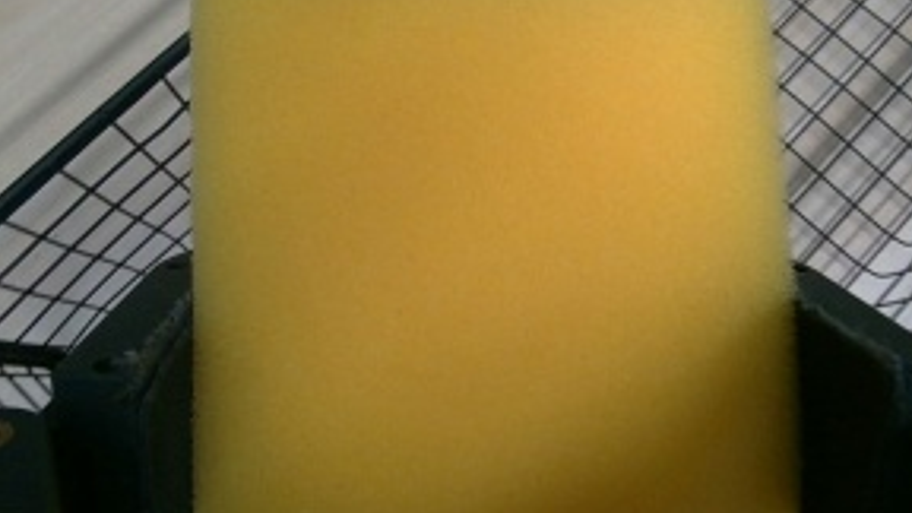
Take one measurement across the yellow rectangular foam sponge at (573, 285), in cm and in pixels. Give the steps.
Physical span ≈ 6.7 cm
Edges: (196, 292), (791, 281)
Apparent span = √((791 − 196)² + (292 − 281)²) = 595 px
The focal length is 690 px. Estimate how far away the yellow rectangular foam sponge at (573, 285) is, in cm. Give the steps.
Depth = focal length × physical span / apparent span = 690 × 6.7 / 595 = 7.8 cm
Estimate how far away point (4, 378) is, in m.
0.179
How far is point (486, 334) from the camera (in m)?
0.075
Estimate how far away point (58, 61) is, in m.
0.206
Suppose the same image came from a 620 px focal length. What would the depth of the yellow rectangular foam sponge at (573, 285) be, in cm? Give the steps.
Depth = focal length × physical span / apparent span = 620 × 6.7 / 595 = 7.0 cm
